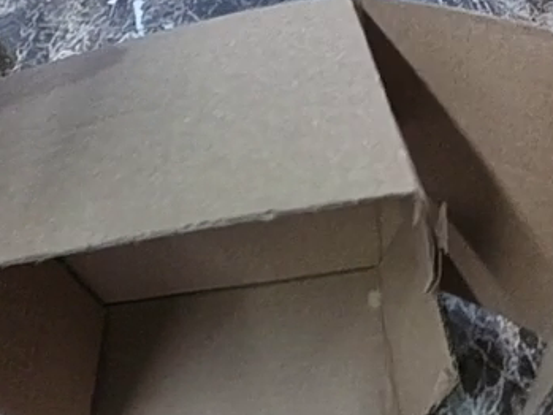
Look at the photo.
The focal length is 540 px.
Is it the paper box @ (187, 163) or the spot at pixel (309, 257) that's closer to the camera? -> The paper box @ (187, 163)
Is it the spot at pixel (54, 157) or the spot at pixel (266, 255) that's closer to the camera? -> The spot at pixel (54, 157)
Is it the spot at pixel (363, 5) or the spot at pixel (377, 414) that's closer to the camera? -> The spot at pixel (363, 5)
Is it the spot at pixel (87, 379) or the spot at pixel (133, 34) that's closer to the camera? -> The spot at pixel (87, 379)
